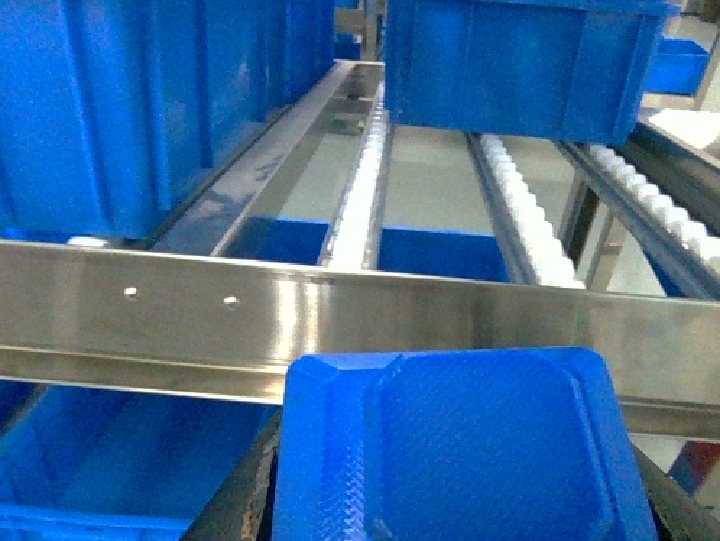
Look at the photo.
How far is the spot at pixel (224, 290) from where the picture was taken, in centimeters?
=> About 33.5 cm from the camera.
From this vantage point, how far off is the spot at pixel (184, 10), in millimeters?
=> 417 mm.
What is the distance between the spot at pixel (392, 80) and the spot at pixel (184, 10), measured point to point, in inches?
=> roughly 14.8 in
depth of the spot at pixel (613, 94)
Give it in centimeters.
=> Roughly 72.9 cm.
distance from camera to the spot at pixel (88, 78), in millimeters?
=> Depth: 347 mm.
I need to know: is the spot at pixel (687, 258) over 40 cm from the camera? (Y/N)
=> Y
